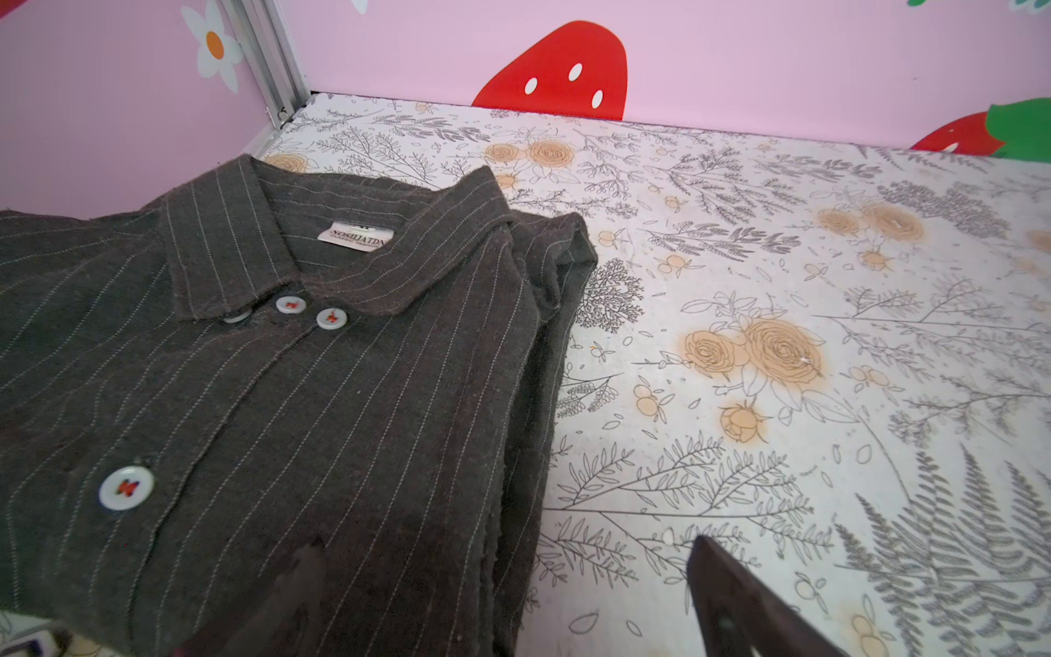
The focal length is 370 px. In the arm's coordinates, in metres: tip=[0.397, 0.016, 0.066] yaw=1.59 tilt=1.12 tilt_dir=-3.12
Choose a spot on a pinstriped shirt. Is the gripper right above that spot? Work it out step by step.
Pinstriped shirt: at (370, 434)
Where the gripper would land: (510, 579)
Offset right in the picture ≈ -0.052 m
Offset up in the picture ≈ 0.042 m
Picture right, in the arm's axes = (cos(yaw), sin(yaw)) = (cos(1.59), sin(1.59)) = (-0.019, 1.000)
Picture up, in the arm's axes = (-sin(yaw), cos(yaw)) = (-1.000, -0.019)
Move = offset right · picture right + offset up · picture up = -0.052 · (-0.019, 1.000) + 0.042 · (-1.000, -0.019) = (-0.041, -0.053) m
Goal = tip + move = (0.397, 0.016) + (-0.041, -0.053) = (0.356, -0.037) m
Distance to move = √((-0.041)² + (-0.053)²) = 0.067 m
Lined up (within 0.02 m)? 0.067 ≥ 0.02, so no
